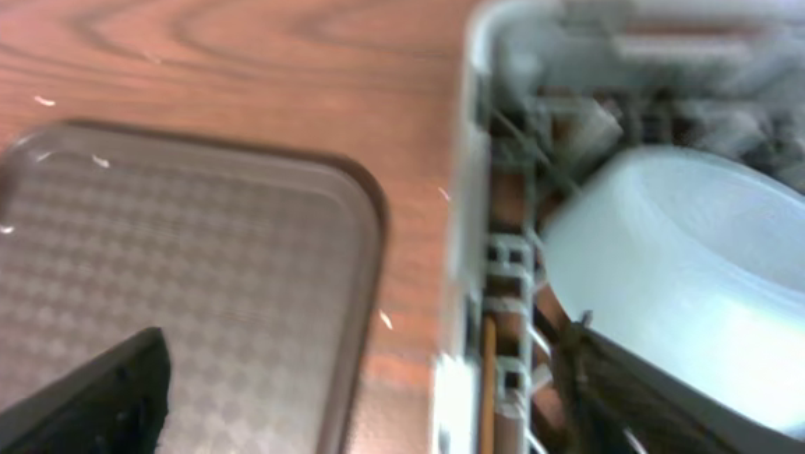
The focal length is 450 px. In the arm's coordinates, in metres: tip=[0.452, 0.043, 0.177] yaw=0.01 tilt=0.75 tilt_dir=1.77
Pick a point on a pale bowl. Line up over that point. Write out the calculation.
Pale bowl: at (694, 259)
Spot straight below the gripper: (407, 351)
Error right in the picture ≈ 0.106 m
Error up in the picture ≈ 0.033 m
Picture right, in the arm's axes = (cos(yaw), sin(yaw)) = (cos(0.01), sin(0.01)) = (1.000, 0.010)
Picture up, in the arm's axes = (-sin(yaw), cos(yaw)) = (-0.010, 1.000)
Move = error right × picture right + error up × picture up = 0.106 × (1.000, 0.010) + 0.033 × (-0.010, 1.000) = (0.106, 0.034) m
Target = tip + move = (0.452, 0.043) + (0.106, 0.034) = (0.558, 0.077) m
Length of the move = √(0.106² + 0.034²) = 0.111 m
Already lined up (within 0.02 m)? 0.111 ≥ 0.02, so no
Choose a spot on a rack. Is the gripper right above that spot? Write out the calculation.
Rack: at (472, 161)
Spot straight below the gripper: (407, 351)
Error right in the picture ≈ 0.036 m
Error up in the picture ≈ 0.078 m
Picture right, in the arm's axes = (cos(yaw), sin(yaw)) = (cos(0.01), sin(0.01)) = (1.000, 0.010)
Picture up, in the arm's axes = (-sin(yaw), cos(yaw)) = (-0.010, 1.000)
Move = error right × picture right + error up × picture up = 0.036 × (1.000, 0.010) + 0.078 × (-0.010, 1.000) = (0.035, 0.078) m
Target = tip + move = (0.452, 0.043) + (0.035, 0.078) = (0.487, 0.121) m
Length of the move = √(0.035² + 0.078²) = 0.085 m
Lined up (within 0.02 m)? 0.085 ≥ 0.02, so no
